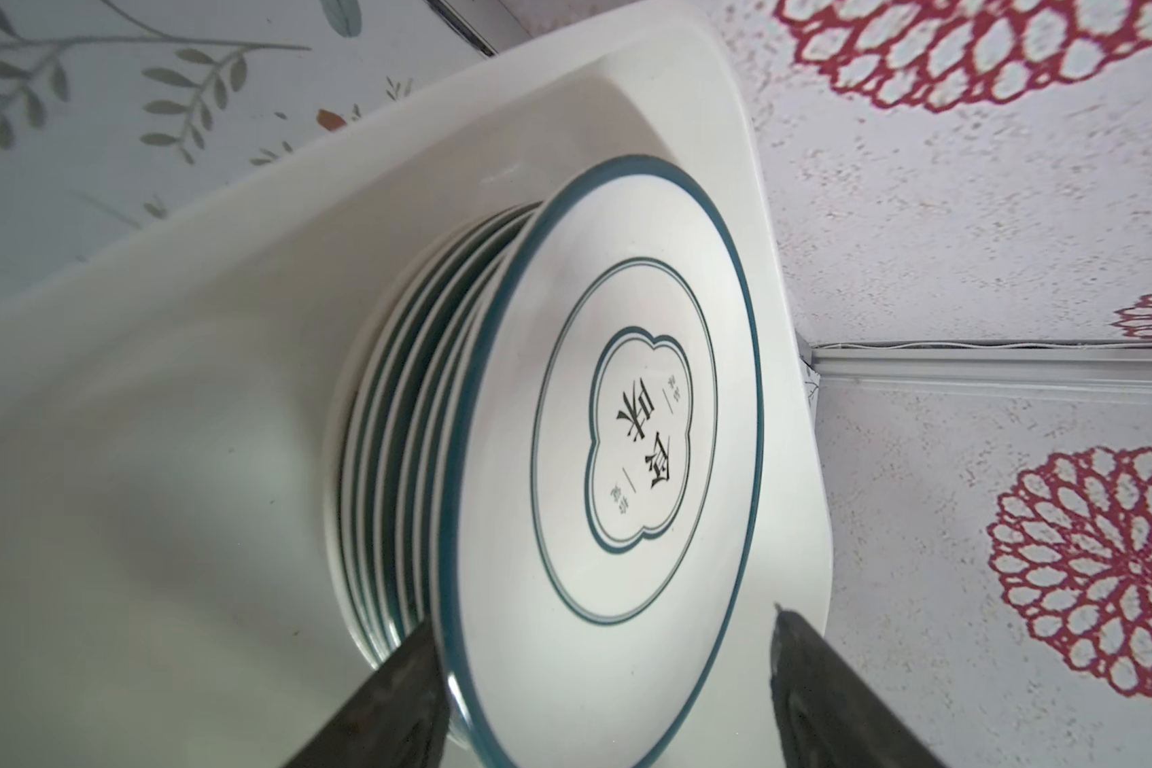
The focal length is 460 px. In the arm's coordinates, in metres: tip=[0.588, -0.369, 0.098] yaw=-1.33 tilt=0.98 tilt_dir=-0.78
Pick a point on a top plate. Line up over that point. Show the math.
Top plate: pixel (635, 467)
Where the gripper would land: (531, 593)
Offset right in the image ≈ 0.055 m
Offset up in the image ≈ 0.019 m
Image right, in the arm's axes = (cos(yaw), sin(yaw)) = (cos(-1.33), sin(-1.33)) = (0.238, -0.971)
Image up, in the arm's axes = (-sin(yaw), cos(yaw)) = (0.971, 0.238)
Move = offset right × image right + offset up × image up = 0.055 × (0.238, -0.971) + 0.019 × (0.971, 0.238) = (0.032, -0.049) m
Target = tip + move = (0.588, -0.369) + (0.032, -0.049) = (0.620, -0.418) m
Distance to move = √(0.032² + (-0.049)²) = 0.059 m
Lined up to begin with (within 0.02 m)? 0.059 ≥ 0.02, so no
